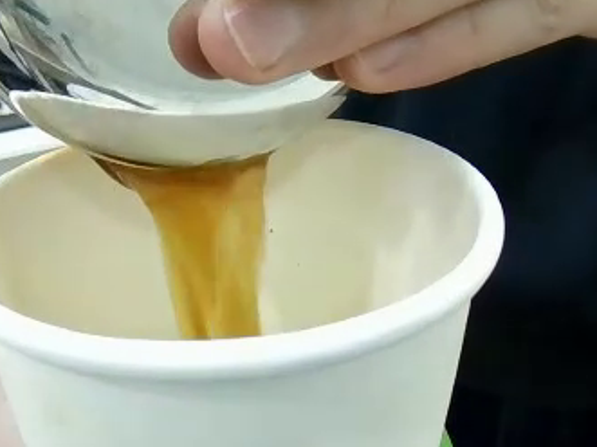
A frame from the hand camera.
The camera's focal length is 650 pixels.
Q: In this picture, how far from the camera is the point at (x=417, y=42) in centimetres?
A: 11.0 centimetres
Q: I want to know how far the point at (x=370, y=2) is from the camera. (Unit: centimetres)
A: 9.6 centimetres
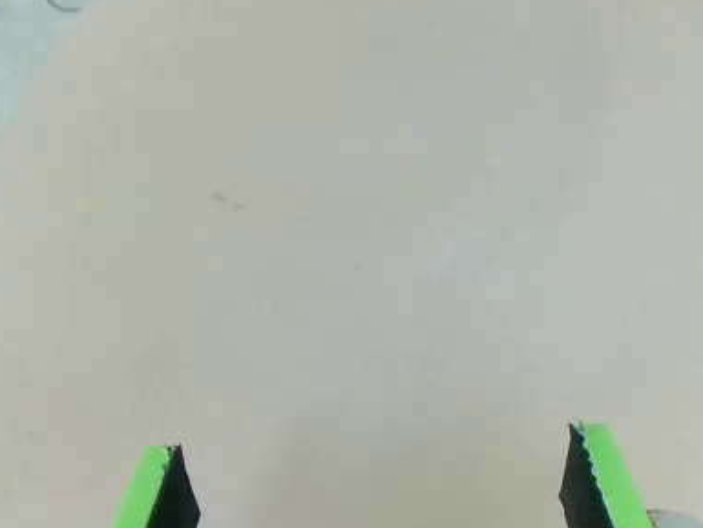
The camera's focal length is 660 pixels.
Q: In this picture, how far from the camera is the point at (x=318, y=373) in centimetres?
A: 36.4 centimetres
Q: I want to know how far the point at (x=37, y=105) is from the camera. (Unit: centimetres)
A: 41.5 centimetres
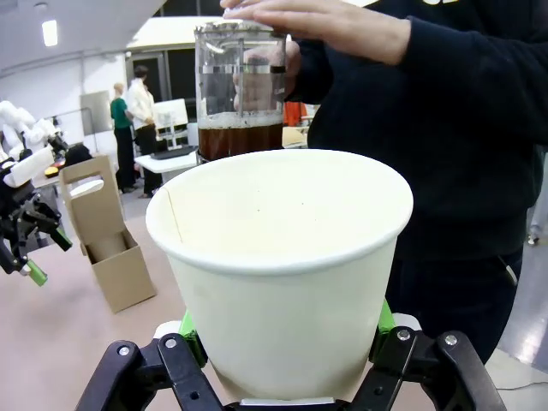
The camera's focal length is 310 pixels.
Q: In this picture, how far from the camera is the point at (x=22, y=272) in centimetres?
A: 31.8 centimetres
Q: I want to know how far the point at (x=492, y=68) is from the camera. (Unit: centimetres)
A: 20.4 centimetres
